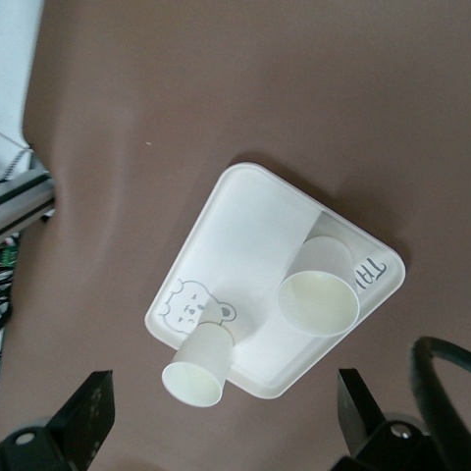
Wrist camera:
Q: Quick one: is the cup at column 317, row 296 under 6 inches wide?
(a) Yes (b) No
A: a
